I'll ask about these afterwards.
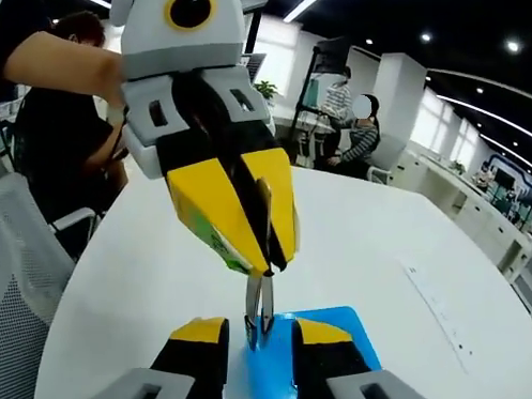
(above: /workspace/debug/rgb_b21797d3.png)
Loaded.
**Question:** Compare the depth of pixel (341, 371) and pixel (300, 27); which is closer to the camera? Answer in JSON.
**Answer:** {"answer": "pixel (341, 371)"}

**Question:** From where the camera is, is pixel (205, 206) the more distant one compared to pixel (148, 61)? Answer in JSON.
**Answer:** {"answer": false}

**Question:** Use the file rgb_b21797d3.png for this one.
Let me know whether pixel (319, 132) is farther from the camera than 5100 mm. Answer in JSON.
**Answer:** {"answer": false}

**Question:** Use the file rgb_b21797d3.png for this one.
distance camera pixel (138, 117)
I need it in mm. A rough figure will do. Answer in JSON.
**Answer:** {"answer_mm": 93}

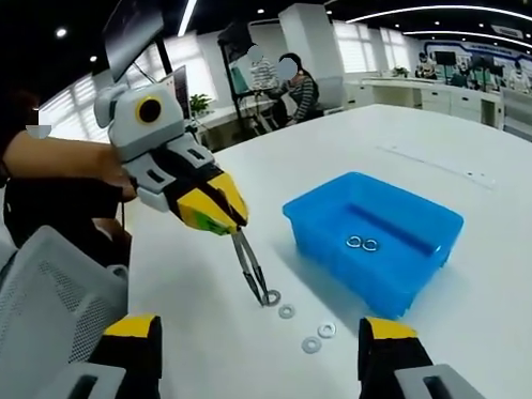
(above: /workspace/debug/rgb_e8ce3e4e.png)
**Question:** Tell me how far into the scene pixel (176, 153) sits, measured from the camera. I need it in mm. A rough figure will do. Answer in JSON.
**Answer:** {"answer_mm": 207}

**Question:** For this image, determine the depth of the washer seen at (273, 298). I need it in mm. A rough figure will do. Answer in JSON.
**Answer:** {"answer_mm": 209}

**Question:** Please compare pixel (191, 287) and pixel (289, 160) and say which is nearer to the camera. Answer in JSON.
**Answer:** {"answer": "pixel (191, 287)"}

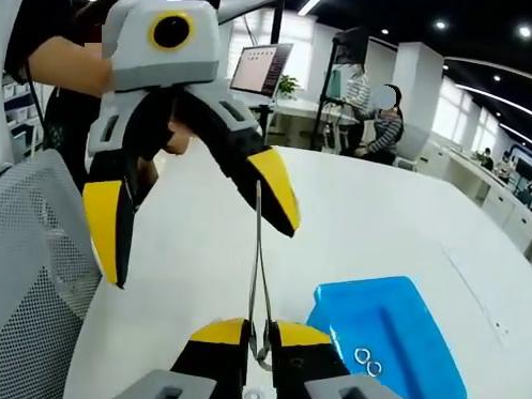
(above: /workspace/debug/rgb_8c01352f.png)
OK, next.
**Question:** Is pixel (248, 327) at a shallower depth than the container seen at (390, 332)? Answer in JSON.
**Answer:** {"answer": true}

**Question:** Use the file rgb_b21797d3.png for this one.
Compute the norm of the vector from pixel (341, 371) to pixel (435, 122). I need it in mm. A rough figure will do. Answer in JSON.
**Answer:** {"answer_mm": 6103}

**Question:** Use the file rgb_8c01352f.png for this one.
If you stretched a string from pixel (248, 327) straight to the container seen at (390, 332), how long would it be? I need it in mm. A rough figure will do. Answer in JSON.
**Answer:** {"answer_mm": 198}

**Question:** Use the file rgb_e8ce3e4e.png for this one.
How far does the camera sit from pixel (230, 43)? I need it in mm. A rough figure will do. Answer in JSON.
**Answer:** {"answer_mm": 1627}

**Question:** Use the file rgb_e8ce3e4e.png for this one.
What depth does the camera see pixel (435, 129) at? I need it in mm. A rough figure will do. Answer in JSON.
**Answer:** {"answer_mm": 555}

